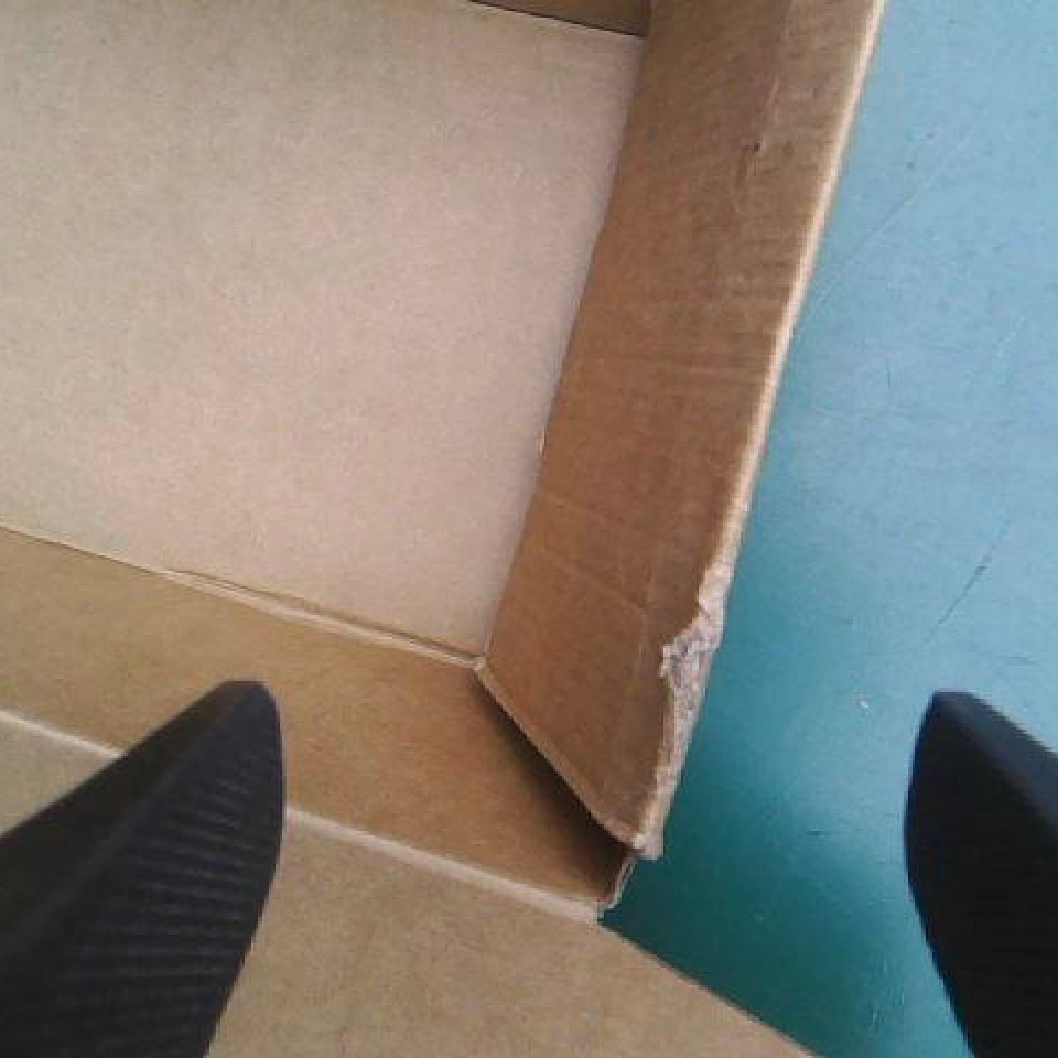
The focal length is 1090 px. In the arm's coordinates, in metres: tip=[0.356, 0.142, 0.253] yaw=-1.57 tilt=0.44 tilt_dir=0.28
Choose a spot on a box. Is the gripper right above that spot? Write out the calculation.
Box: pixel (333, 342)
Where the gripper would land: (639, 684)
Error right in the image: about -0.091 m
Error up in the image: about 0.078 m
Image right, in the arm's axes = (cos(yaw), sin(yaw)) = (cos(-1.57), sin(-1.57)) = (0.001, -1.000)
Image up, in the arm's axes = (-sin(yaw), cos(yaw)) = (1.000, 0.001)
Move = error right * image right + error up * image up = -0.091 * (0.001, -1.000) + 0.078 * (1.000, 0.001) = (0.078, 0.091) m
Target = tip + move = (0.356, 0.142) + (0.078, 0.091) = (0.434, 0.233) m
Distance to move = sqrt(0.078^2 + 0.091^2) = 0.120 m
Lined up (within 0.02 m)? 0.120 >= 0.02, so no
